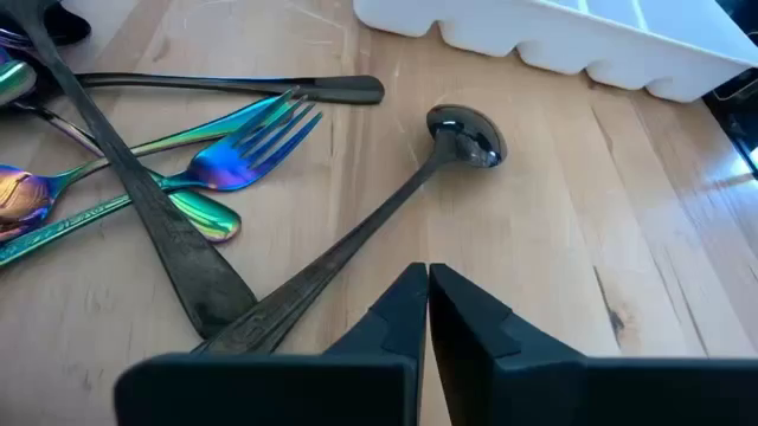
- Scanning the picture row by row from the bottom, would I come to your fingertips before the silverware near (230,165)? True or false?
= true
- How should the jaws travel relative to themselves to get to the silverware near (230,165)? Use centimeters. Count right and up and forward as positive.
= (-6.9, +2.4, +4.9)
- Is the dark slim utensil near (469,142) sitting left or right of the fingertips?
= right
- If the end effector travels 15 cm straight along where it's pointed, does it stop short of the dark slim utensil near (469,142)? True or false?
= false
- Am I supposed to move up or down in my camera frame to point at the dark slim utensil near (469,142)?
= up
